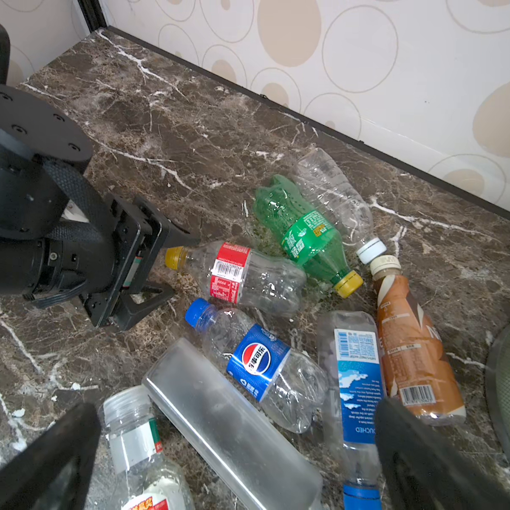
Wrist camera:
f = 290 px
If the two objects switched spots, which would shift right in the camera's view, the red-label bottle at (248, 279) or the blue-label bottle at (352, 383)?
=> the red-label bottle
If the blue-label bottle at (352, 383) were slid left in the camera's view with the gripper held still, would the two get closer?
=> yes
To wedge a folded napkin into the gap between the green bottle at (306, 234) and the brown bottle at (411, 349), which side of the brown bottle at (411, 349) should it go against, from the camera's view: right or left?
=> left
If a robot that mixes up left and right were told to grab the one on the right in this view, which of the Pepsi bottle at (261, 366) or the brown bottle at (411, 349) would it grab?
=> the Pepsi bottle
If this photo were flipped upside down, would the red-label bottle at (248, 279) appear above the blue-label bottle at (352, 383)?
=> no
